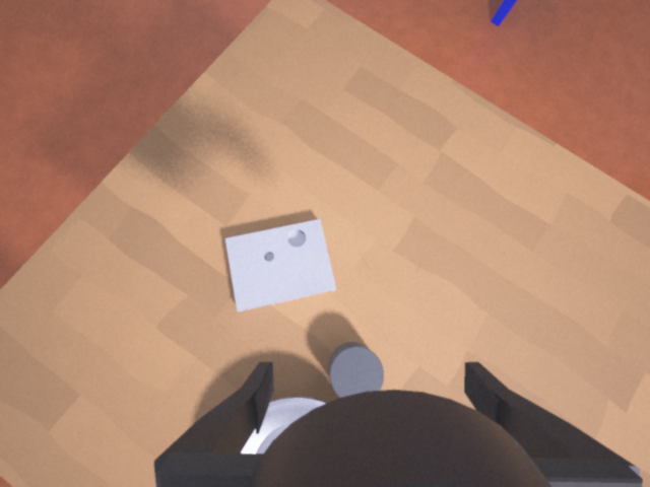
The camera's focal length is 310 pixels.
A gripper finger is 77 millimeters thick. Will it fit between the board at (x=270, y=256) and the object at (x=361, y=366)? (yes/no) No.
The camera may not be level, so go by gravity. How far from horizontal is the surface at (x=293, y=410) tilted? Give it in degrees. 36
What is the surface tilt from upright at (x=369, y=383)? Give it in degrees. 90
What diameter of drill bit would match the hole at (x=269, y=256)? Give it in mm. 9
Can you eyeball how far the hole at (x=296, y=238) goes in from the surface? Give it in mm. 12
